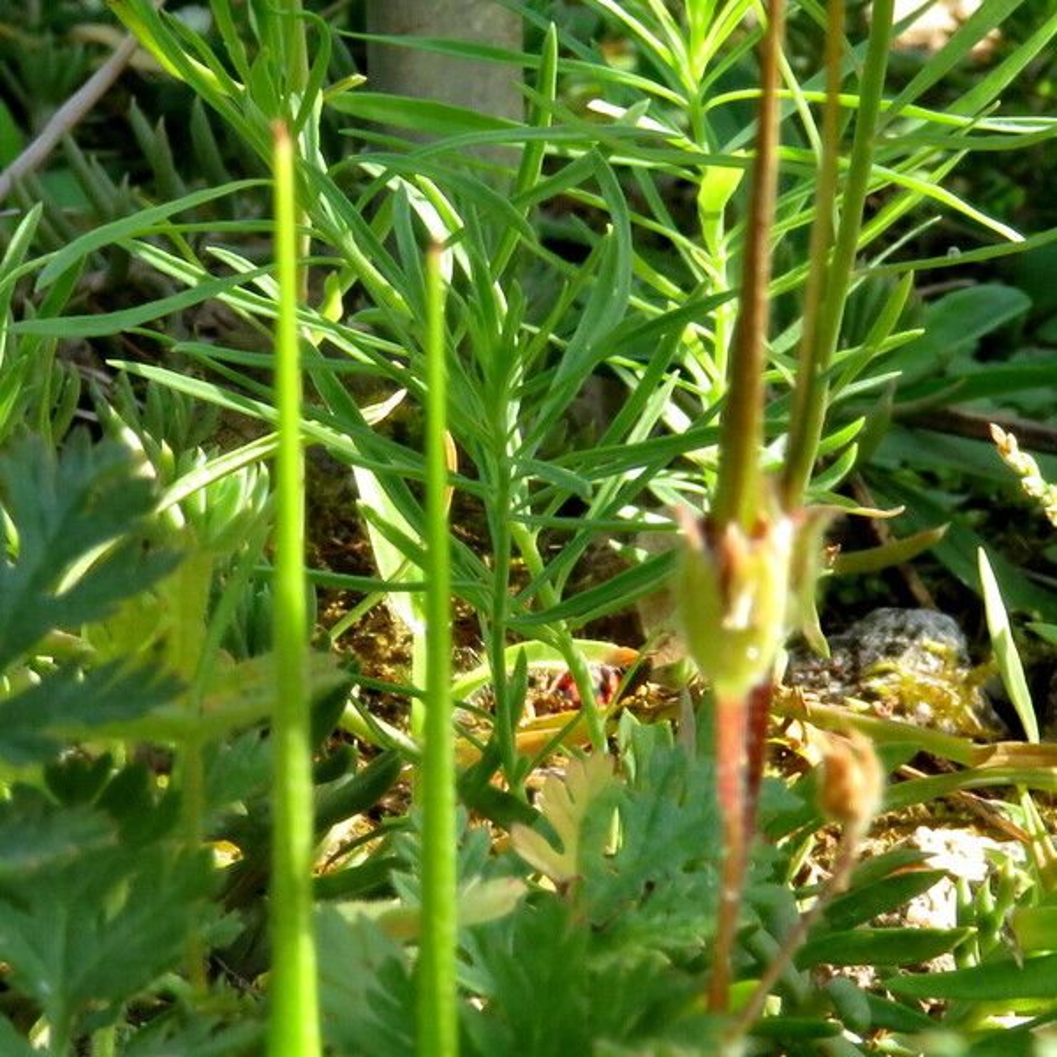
Measured point to point, the pink-tinged stem seen at (730,839) and the small stone seen at (902,672) are 21 cm apart.
From where the picture was taken, the point at (927,502) is about 47 cm away.
The distance from the camera to the small stone seen at (902,672) is 39 cm.
Given the point at (481,74) and the pink-tinged stem seen at (730,839), the farther one from the lens is the point at (481,74).
